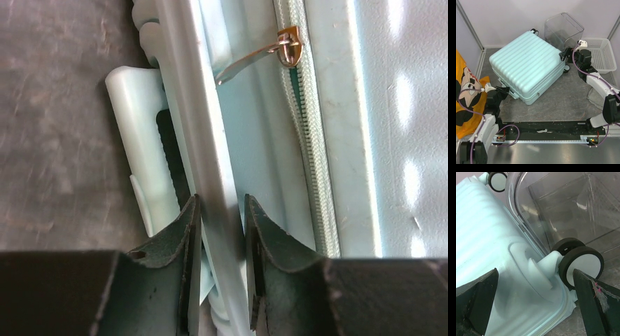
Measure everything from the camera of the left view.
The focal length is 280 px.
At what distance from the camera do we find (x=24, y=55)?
14.6 cm

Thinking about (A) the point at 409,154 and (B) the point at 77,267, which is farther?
(A) the point at 409,154

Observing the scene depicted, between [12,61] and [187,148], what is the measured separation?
10.2cm

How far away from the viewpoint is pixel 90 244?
169 millimetres

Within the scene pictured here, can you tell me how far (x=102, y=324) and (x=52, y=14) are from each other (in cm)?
18.3

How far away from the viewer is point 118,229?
7.25 inches

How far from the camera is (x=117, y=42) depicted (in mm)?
186

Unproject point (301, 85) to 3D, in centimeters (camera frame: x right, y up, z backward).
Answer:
(3.6, 4.1, -13.5)

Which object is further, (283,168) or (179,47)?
(283,168)

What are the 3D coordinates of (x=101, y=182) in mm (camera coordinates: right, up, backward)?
(-81, -9, -176)

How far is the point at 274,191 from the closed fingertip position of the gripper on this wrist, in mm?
31

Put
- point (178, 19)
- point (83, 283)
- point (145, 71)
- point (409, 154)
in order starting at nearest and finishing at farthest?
point (83, 283) → point (178, 19) → point (409, 154) → point (145, 71)

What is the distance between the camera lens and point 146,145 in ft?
0.57

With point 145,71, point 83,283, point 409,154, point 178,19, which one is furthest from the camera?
point 145,71

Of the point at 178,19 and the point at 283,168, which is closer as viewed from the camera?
the point at 178,19

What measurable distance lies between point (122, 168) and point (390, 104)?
168 mm

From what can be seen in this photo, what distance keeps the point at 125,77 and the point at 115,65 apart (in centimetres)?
3.1

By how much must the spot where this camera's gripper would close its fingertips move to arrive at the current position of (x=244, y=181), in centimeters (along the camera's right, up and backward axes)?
(1.1, 1.1, -0.8)

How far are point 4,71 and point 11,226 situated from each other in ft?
0.26

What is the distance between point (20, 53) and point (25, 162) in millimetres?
58

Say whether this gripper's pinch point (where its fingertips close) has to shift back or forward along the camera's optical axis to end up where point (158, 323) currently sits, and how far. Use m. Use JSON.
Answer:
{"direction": "back", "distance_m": 0.090}

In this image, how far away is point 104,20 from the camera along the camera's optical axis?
180mm

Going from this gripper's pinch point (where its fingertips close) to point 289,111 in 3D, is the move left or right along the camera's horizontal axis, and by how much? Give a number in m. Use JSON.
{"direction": "right", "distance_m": 0.034}

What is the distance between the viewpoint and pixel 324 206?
5.78 inches

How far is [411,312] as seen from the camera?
1.17 inches

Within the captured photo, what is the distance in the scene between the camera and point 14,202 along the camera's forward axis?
14.1 centimetres

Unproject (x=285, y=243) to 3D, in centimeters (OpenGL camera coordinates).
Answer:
(1.8, -2.3, -8.4)
